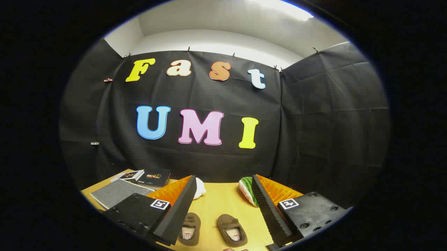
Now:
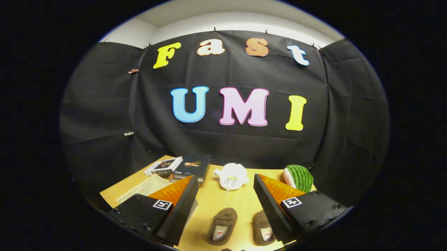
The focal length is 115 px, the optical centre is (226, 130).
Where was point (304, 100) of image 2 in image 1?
[256, 121]
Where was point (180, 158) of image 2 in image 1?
[142, 171]
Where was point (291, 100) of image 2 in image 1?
[244, 122]
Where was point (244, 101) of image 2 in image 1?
[201, 122]
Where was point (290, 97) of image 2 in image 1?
[243, 119]
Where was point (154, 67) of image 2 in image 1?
[126, 80]
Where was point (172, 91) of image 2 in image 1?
[138, 108]
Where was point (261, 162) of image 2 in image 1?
[216, 177]
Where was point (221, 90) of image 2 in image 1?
[181, 111]
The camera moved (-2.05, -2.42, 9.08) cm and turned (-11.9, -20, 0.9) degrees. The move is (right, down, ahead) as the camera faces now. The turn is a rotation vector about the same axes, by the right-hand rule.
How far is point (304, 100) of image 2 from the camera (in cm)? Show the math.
Match in image 1: (256, 121)
Lens distortion: too large to triangulate
Depth ≈ 74.0 cm
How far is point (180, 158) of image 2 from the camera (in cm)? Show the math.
Match in image 1: (142, 171)
Lens distortion: too large to triangulate
Depth ≈ 65.2 cm
